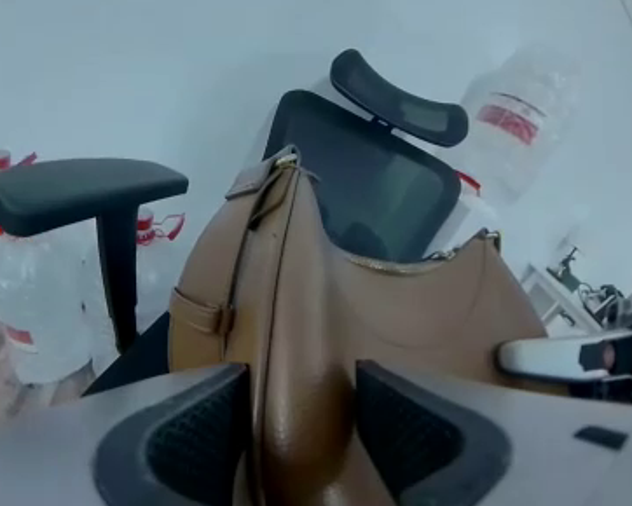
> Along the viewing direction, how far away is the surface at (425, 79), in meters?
0.65
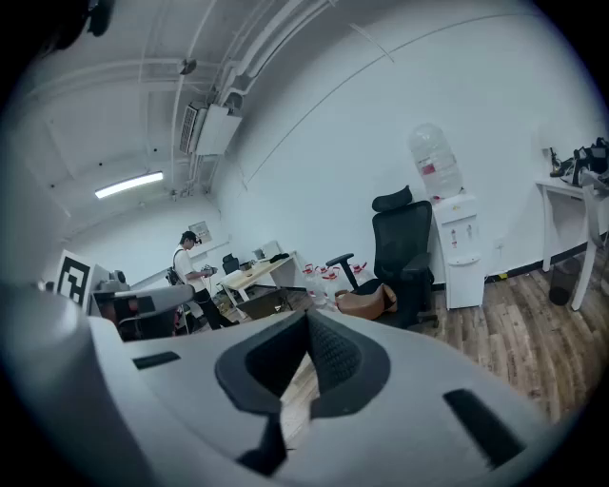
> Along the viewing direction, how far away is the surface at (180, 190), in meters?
2.71
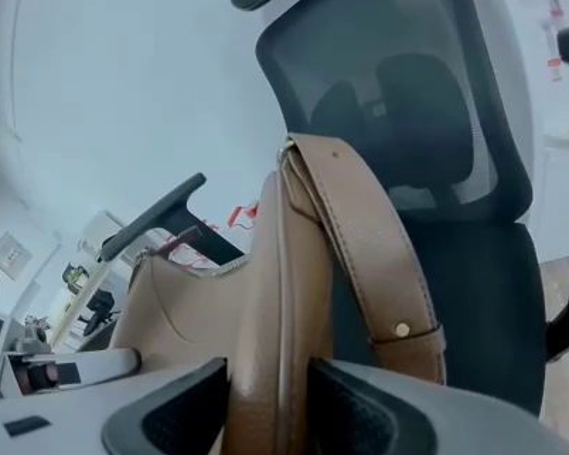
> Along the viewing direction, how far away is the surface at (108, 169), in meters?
1.02
